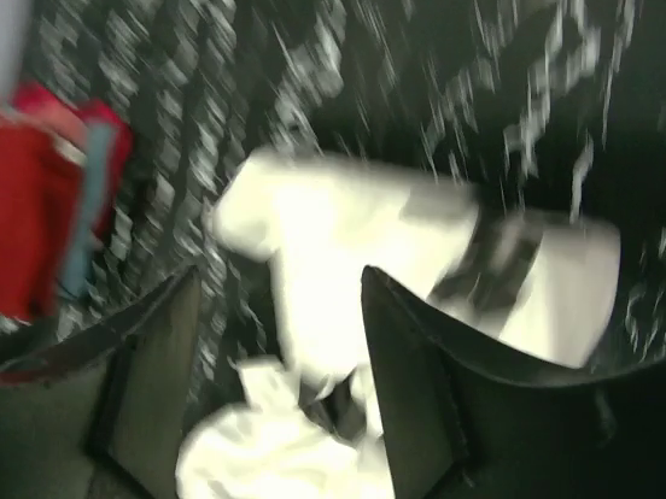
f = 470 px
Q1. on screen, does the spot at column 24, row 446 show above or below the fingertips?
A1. In the picture, the spot at column 24, row 446 is below the fingertips.

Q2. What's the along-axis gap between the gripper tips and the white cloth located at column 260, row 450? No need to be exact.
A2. 0.04 m from the fingertips.

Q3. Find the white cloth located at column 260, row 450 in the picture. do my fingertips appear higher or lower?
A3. The fingertips are higher in the picture.

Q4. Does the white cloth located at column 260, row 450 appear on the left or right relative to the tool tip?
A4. It's left for the white cloth located at column 260, row 450.

